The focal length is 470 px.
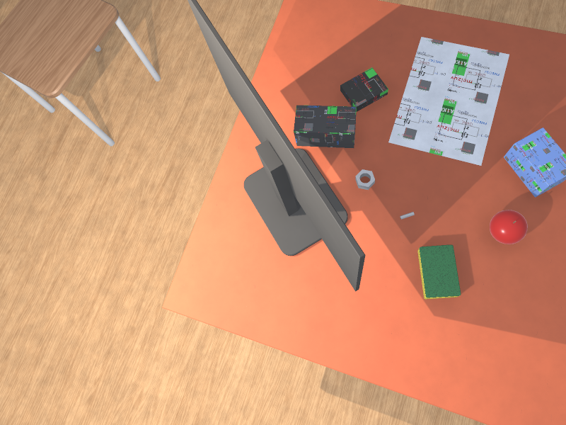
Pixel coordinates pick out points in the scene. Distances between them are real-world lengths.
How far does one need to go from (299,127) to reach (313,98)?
14.1 centimetres

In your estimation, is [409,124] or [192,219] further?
[192,219]

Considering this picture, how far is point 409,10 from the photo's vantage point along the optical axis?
118.0 centimetres

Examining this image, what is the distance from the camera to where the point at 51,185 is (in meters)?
2.134

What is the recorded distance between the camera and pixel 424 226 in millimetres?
1016

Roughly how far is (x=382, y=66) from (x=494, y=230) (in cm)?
47.9

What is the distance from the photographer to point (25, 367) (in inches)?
74.81

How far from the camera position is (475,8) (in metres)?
2.114

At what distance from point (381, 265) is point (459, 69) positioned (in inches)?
20.30

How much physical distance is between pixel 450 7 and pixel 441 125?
1347 millimetres

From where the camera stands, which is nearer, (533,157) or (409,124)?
(533,157)

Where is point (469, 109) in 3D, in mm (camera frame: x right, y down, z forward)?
(433, -239, 1081)

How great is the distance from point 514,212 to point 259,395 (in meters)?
1.199

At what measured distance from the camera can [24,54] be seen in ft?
5.859

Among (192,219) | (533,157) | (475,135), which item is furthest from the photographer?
(192,219)

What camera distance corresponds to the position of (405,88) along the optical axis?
1.118 m

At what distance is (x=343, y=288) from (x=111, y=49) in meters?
1.909

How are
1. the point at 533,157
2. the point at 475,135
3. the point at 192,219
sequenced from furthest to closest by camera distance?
the point at 192,219, the point at 475,135, the point at 533,157

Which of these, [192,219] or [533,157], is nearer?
[533,157]

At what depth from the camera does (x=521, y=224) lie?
92.8cm

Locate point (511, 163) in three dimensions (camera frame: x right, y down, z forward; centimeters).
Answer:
(50.1, -10.6, 102.0)

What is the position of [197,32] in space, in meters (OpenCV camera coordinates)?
(-0.417, -0.880, 2.278)

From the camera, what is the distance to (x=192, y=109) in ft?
7.066
